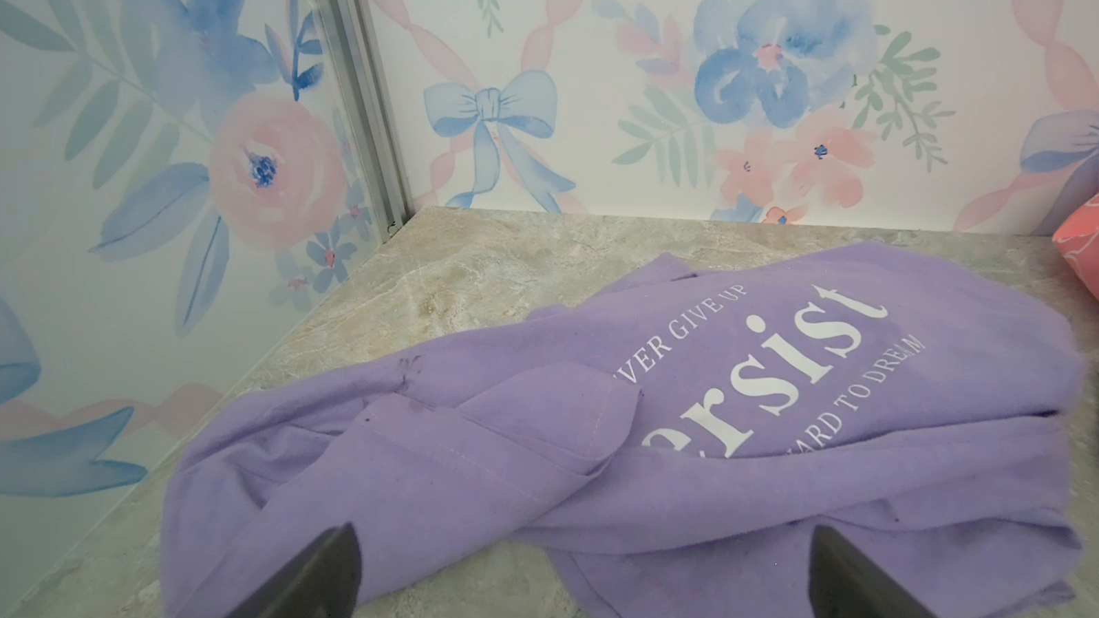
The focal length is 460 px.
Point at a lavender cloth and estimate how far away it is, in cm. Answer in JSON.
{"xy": [652, 431], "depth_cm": 22.3}
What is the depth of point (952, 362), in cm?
21.6
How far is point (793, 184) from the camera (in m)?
0.463
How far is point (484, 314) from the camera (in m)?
0.350
